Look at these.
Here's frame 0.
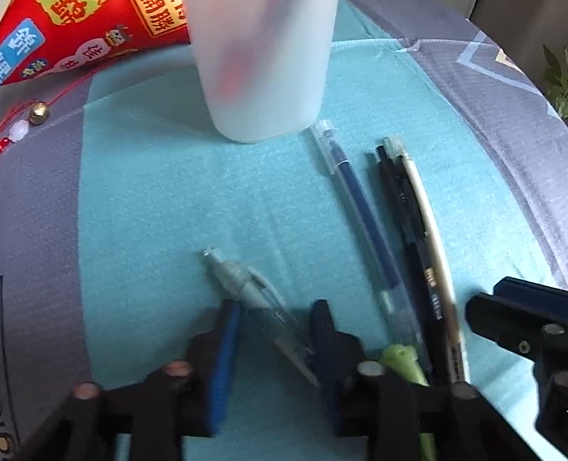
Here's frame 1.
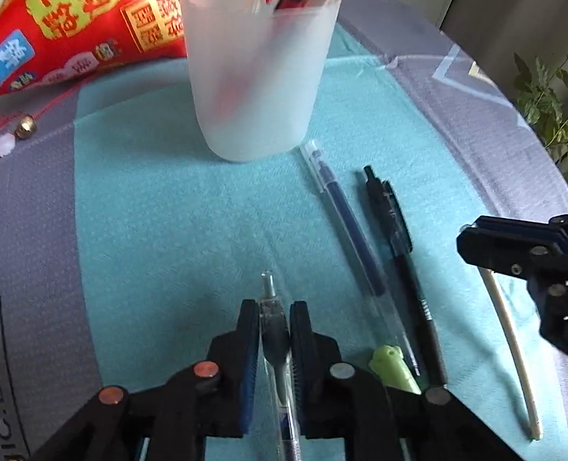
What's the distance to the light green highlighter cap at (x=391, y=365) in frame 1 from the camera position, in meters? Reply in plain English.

From where the picture was taken, the light green highlighter cap at (x=391, y=365) in frame 1 is about 0.125 m away.

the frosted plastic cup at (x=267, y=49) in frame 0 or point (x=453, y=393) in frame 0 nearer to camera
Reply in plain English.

When the frosted plastic cup at (x=267, y=49) in frame 0 and point (x=453, y=393) in frame 0 are compared by distance to the camera, the closer is point (x=453, y=393) in frame 0.

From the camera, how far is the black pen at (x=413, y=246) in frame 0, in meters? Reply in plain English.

The black pen at (x=413, y=246) in frame 0 lies at roughly 0.135 m from the camera.

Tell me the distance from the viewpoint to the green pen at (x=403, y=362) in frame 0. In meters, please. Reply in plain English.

The depth of the green pen at (x=403, y=362) in frame 0 is 0.109 m.

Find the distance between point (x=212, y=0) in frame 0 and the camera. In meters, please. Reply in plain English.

The range from the camera to point (x=212, y=0) in frame 0 is 0.088 m.

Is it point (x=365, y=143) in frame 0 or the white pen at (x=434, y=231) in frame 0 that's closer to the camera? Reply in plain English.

When point (x=365, y=143) in frame 0 and the white pen at (x=434, y=231) in frame 0 are compared by distance to the camera, the closer is the white pen at (x=434, y=231) in frame 0.

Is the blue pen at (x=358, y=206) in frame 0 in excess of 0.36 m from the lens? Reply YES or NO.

NO.

